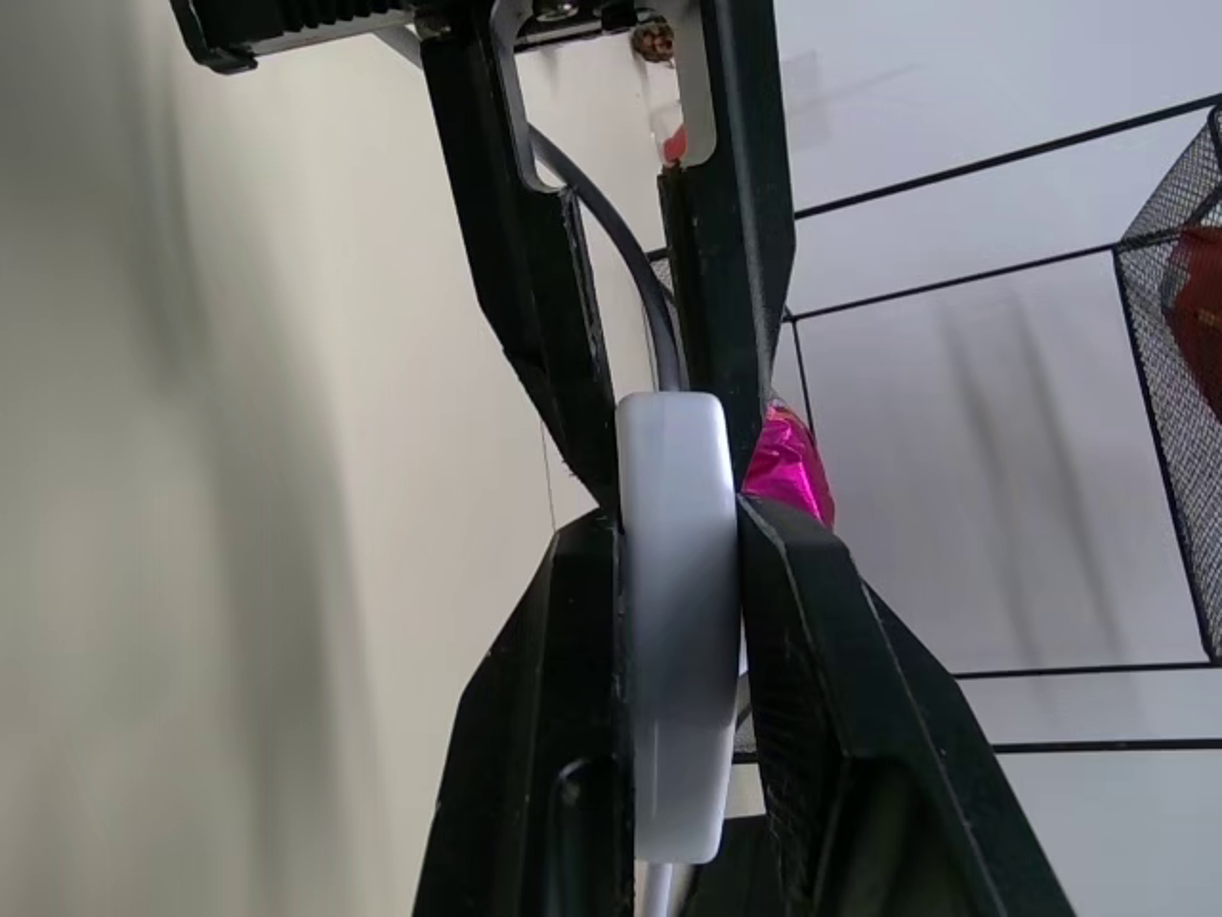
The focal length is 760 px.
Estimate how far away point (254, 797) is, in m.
0.153
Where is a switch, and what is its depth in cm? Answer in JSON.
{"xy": [678, 631], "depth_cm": 8.4}
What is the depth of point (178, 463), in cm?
15.1
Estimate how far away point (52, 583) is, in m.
0.124
